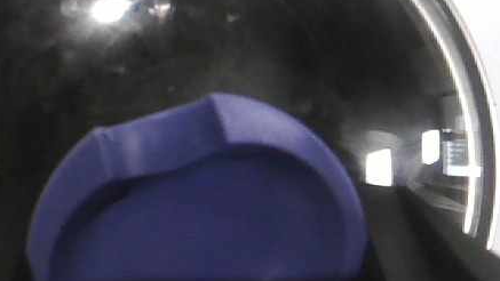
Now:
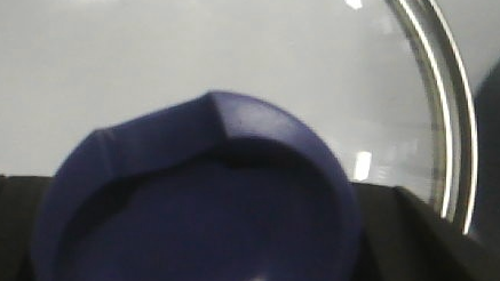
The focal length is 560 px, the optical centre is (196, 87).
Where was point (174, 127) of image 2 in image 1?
moved
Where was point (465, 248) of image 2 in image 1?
on the gripper
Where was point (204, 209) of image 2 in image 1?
moved
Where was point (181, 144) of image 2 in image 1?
moved
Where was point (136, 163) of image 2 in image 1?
moved
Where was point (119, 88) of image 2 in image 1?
out of view
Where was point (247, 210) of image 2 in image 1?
moved
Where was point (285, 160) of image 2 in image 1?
on the gripper
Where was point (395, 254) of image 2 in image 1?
on the gripper
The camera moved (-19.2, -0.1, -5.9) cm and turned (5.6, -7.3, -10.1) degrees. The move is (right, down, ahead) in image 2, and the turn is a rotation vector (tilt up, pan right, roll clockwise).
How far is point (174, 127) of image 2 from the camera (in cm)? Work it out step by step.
In image 1: it moved, so can't triangulate
Depth by eye: about 8.2 cm
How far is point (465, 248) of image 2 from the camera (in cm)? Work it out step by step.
In image 1: it moves with the camera, so can't triangulate
Depth by eye: about 8.5 cm
